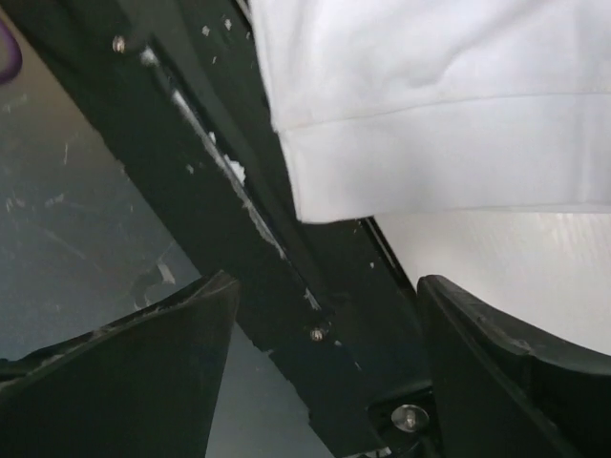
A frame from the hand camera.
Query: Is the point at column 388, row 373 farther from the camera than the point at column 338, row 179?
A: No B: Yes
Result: B: Yes
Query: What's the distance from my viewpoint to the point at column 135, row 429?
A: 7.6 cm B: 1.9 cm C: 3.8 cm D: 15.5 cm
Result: A: 7.6 cm
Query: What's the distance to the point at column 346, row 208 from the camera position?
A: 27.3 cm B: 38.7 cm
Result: A: 27.3 cm
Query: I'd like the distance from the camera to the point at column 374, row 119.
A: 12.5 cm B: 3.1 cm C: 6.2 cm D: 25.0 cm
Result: D: 25.0 cm
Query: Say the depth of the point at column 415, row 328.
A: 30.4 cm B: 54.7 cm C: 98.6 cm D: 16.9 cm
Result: A: 30.4 cm
